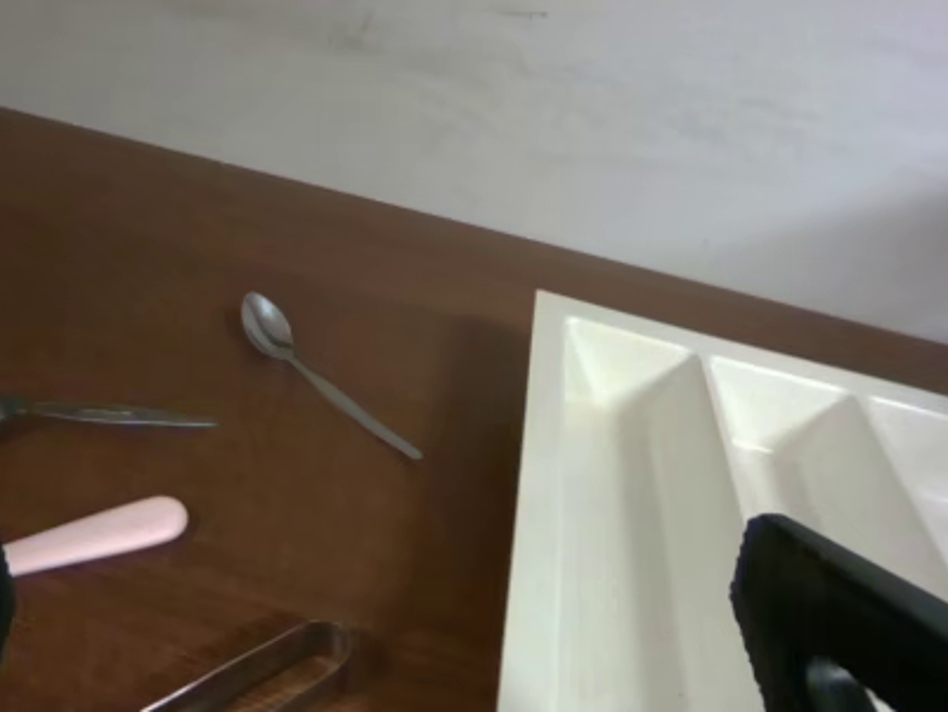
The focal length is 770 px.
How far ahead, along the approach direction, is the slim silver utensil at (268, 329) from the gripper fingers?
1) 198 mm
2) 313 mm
2

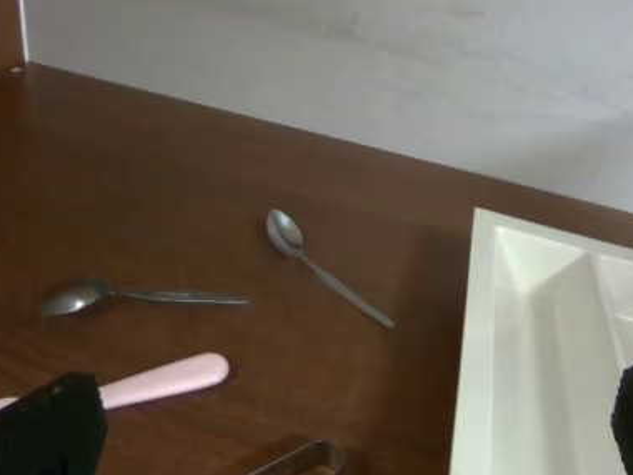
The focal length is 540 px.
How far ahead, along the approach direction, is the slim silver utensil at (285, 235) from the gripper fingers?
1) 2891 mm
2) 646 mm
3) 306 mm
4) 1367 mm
3

